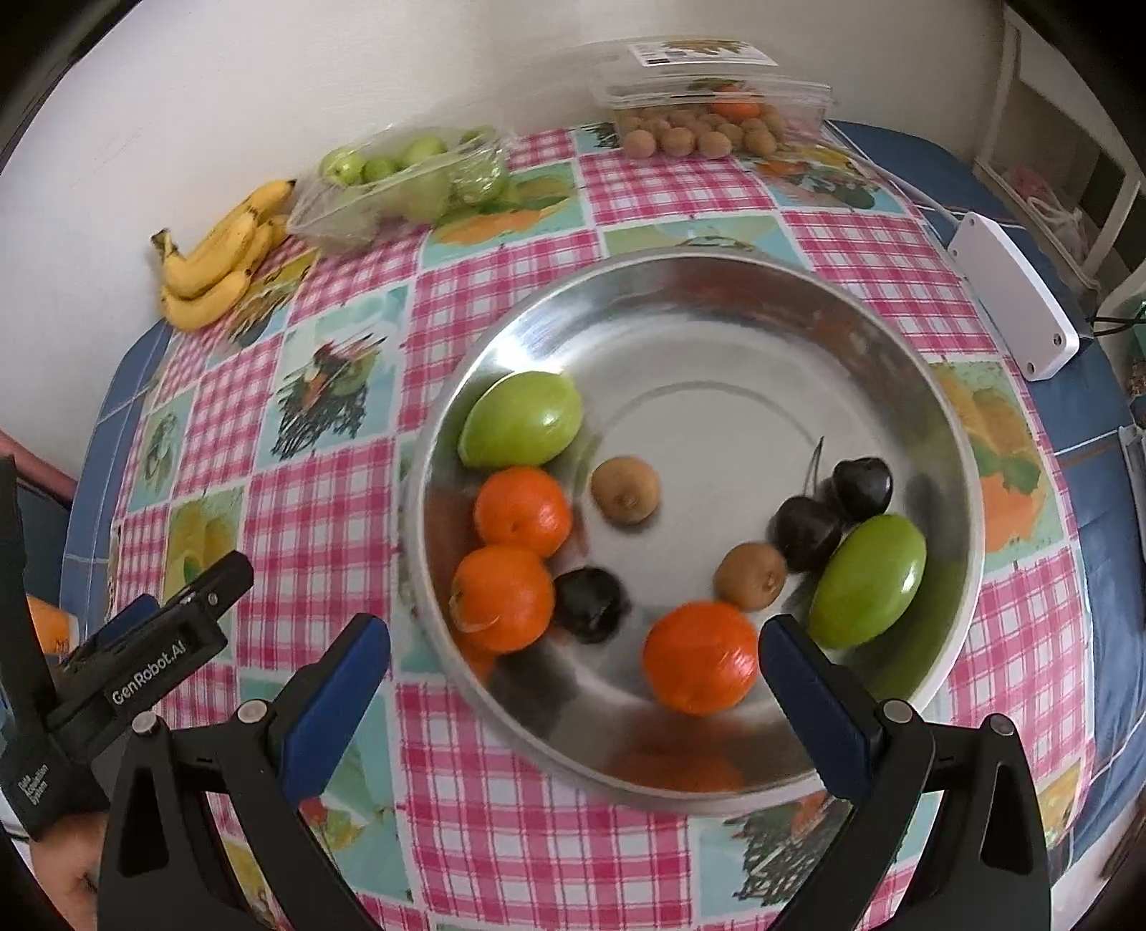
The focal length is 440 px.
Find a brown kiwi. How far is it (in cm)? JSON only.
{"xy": [622, 486], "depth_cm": 16.4}
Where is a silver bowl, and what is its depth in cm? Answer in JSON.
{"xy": [710, 363], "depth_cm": 20.0}
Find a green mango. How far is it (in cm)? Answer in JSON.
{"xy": [869, 583], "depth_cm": 12.6}
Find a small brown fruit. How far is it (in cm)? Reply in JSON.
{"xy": [750, 576], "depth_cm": 14.6}
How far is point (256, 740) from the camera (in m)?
0.053
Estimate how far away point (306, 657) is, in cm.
19.1
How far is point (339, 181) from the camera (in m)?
0.281
